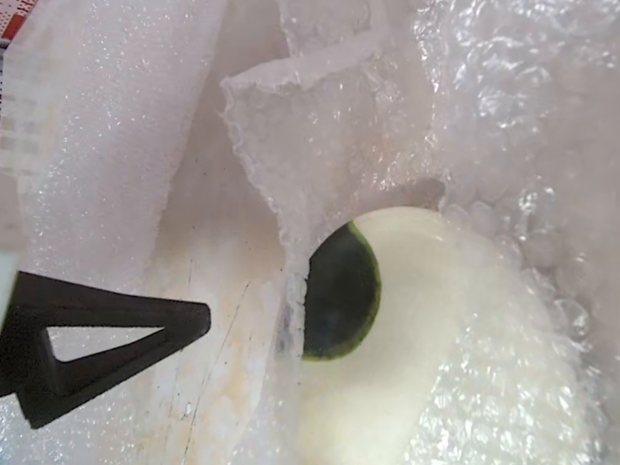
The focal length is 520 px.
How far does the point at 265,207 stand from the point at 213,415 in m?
0.121

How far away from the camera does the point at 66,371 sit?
24.1cm

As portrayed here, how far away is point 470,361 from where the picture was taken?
0.197 m

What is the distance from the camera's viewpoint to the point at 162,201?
0.396 meters

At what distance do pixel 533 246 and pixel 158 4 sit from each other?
36.7cm

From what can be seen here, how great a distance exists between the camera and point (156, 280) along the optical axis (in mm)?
393

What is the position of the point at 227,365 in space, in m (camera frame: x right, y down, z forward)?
(-0.045, 0.072, 0.319)

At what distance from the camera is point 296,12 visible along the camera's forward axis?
0.297m

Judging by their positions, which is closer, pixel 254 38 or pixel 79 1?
pixel 254 38

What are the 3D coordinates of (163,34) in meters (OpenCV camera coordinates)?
(-0.111, -0.145, 0.422)

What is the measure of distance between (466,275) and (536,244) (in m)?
0.031

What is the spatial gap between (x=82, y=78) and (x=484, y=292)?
1.581 ft

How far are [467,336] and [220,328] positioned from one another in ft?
0.567

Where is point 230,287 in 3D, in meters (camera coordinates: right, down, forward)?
(-0.044, 0.030, 0.323)

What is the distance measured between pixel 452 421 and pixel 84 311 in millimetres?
148

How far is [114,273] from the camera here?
1.465 feet

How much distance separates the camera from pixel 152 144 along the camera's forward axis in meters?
0.417

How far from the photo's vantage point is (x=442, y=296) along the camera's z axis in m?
0.210

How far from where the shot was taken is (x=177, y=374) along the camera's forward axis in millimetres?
359
